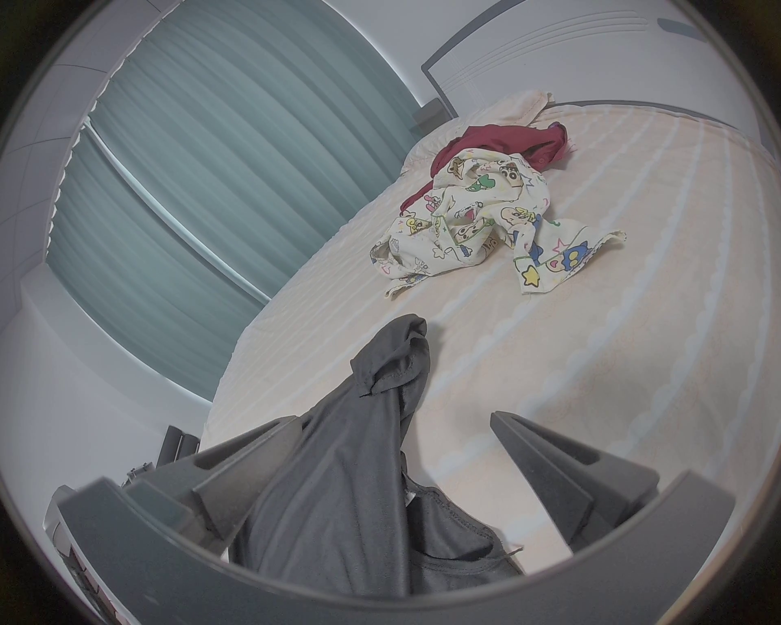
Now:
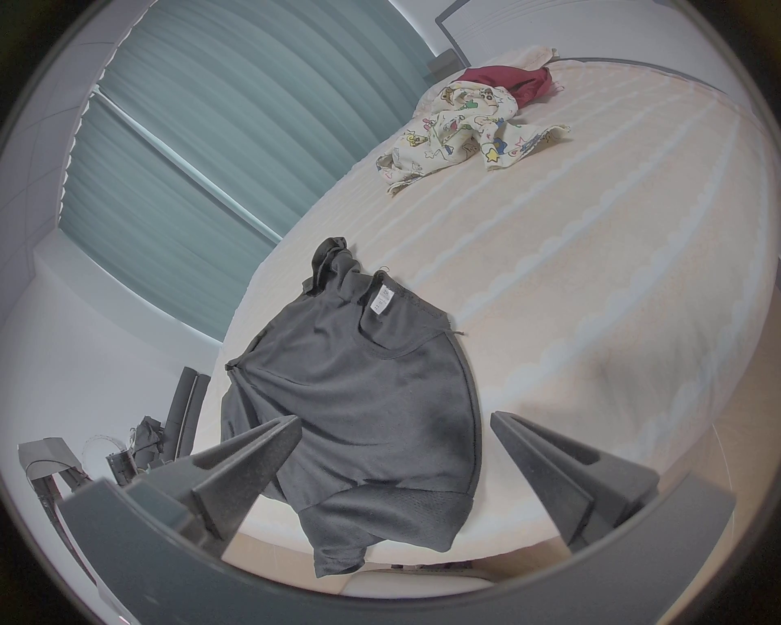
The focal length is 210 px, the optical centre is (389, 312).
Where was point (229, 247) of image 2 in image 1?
[214, 305]
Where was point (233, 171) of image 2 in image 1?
[218, 228]
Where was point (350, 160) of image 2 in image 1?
[339, 218]
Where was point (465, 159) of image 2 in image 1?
[483, 259]
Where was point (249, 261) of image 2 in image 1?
[235, 321]
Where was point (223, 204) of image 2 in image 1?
[208, 262]
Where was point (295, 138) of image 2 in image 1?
[282, 195]
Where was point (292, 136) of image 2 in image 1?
[278, 193]
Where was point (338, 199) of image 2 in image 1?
[326, 273]
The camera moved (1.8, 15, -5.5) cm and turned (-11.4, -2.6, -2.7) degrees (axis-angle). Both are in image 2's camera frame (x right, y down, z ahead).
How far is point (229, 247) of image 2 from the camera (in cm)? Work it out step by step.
Match in image 1: (214, 305)
Lens distortion: too large to triangulate
Depth by eye ≈ 146.7 cm
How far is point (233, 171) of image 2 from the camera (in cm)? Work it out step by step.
Match in image 1: (218, 228)
Lens distortion: too large to triangulate
Depth by eye ≈ 110.1 cm
